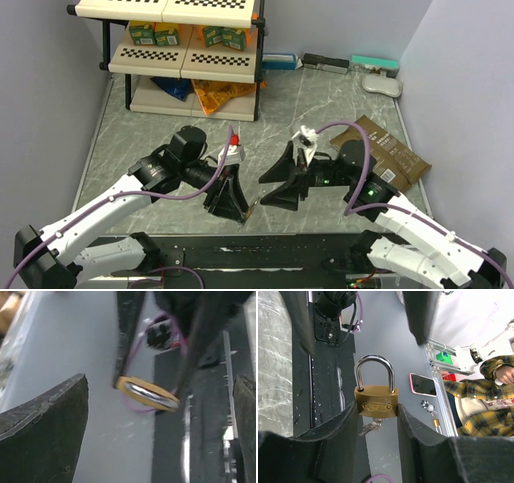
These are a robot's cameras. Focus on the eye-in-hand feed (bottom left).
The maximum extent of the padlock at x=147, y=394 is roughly 4.0 centimetres.
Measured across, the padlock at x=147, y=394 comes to 1.4 centimetres.
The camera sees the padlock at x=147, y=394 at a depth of 20.0 centimetres.
